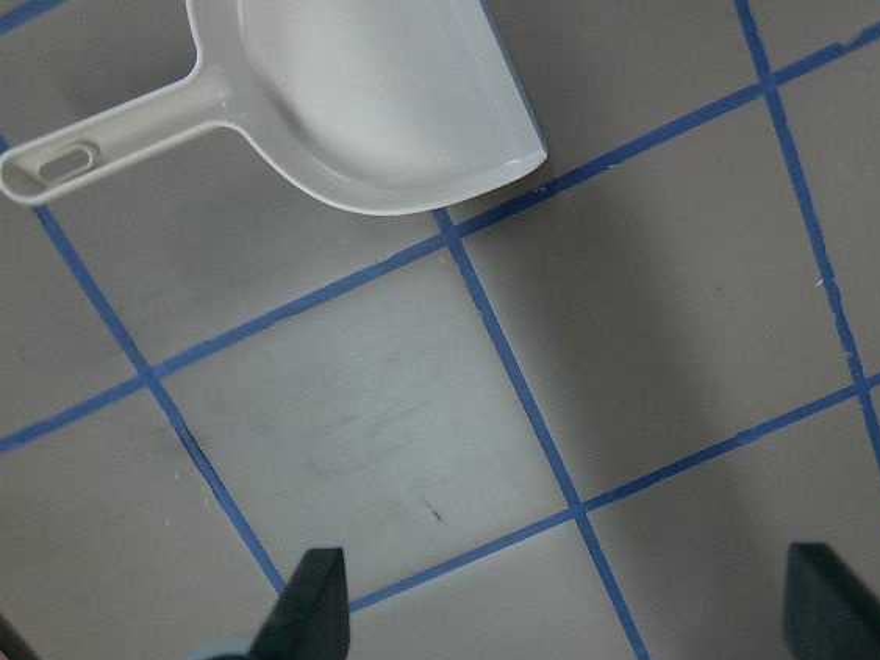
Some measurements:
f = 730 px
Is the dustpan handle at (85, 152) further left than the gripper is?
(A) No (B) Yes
(B) Yes

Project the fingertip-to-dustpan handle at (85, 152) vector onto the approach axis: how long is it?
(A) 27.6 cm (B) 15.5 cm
(A) 27.6 cm

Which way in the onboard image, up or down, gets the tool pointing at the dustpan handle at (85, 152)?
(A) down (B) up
(B) up

